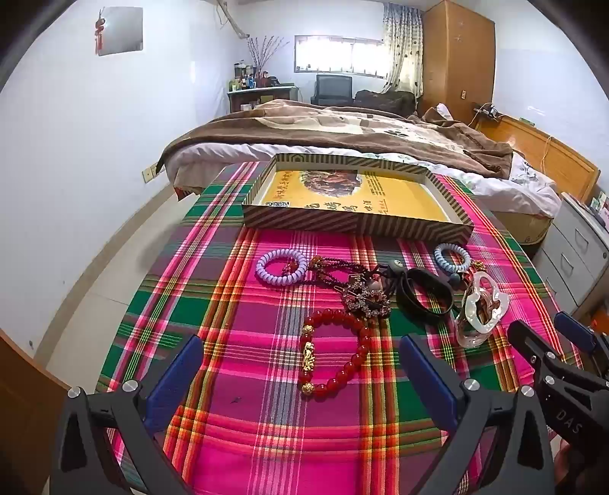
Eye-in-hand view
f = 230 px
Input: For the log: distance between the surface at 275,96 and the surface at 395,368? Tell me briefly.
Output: roughly 287.2 centimeters
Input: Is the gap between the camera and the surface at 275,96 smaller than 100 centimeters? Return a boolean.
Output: False
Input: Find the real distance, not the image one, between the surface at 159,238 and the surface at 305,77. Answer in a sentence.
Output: It's about 251.3 centimeters.
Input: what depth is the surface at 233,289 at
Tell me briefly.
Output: 23.1 centimeters or so.
